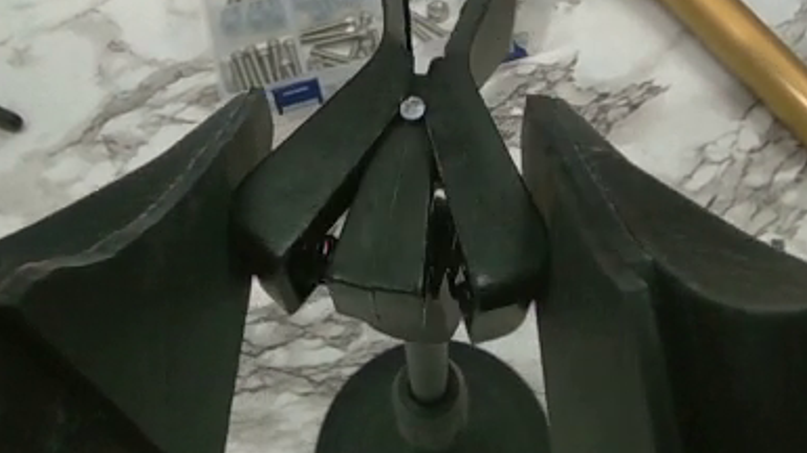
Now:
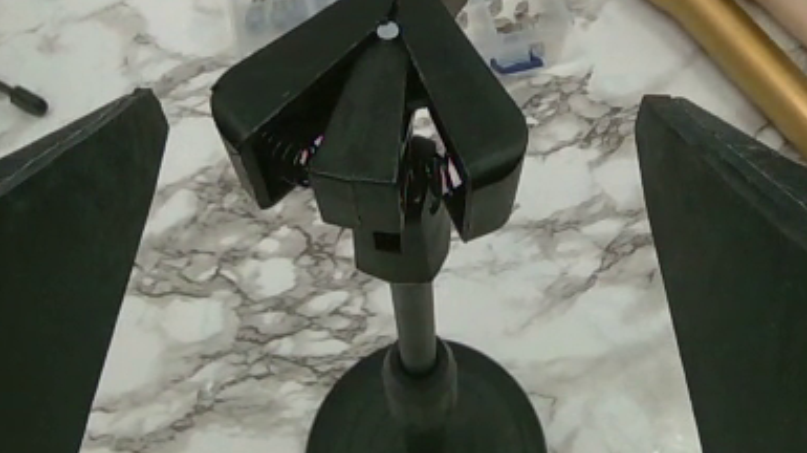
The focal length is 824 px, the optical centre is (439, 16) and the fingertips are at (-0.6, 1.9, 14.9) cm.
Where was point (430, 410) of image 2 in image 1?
[441, 434]
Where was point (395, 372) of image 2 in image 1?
[404, 399]
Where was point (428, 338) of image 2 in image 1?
[440, 370]
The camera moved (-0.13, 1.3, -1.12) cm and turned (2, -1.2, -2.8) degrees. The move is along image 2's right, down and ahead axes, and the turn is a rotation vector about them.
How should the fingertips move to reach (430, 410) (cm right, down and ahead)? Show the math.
Match in image 1: (441, 434)
Lens distortion: small
Without the rotation = (441, 434) rotated by (-2, 1.2, 2.8) degrees = (437, 471)
Parallax in y = 471 - 410 = 61 px
Pixels from centre = 471 - 16 = 455 px
Depth = (focal length * move down - pixels from centre * move ahead) / parallax = (824 * 1.3 - 455 * (-1.12)) / 61 = (1071.2 - (-509.6)) / 61 = 1580.8 / 61 = 25.9 cm
Right of the camera = (x - centre x) * depth / focal length = (430 - 439) * 25.9 / 824 = -0.3 cm
Down from the camera = (y - centre y) * depth / focal length = (410 - 16) * 25.9 / 824 = 12.4 cm
Offset = (right, down, depth) - fingertips = (-0.3, 12.4, 25.9) - (-0.6, 1.9, 14.9) = (0.3, 10.5, 11.0) cm
Between the fingers? no
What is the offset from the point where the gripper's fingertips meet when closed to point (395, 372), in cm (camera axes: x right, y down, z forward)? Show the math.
Match in image 1: (404, 399)
Lens distortion: small
Without the rotation = (404, 399) rotated by (-2, 1.2, 2.8) degrees = (401, 432)
Parallax in y = 432 - 372 = 60 px
Pixels from centre = 432 - 16 = 416 px
Depth = (focal length * move down - pixels from centre * move ahead) / parallax = (824 * 1.3 - 416 * (-1.12)) / 60 = (1071.2 - (-465.92)) / 60 = 1537.12 / 60 = 25.6 cm
Right of the camera = (x - centre x) * depth / focal length = (395 - 439) * 25.6 / 824 = -1.4 cm
Down from the camera = (y - centre y) * depth / focal length = (372 - 16) * 25.6 / 824 = 11.1 cm
Offset = (right, down, depth) - fingertips = (-1.4, 11.1, 25.6) - (-0.6, 1.9, 14.9) = (-0.8, 9.2, 10.7) cm
Between the fingers? no
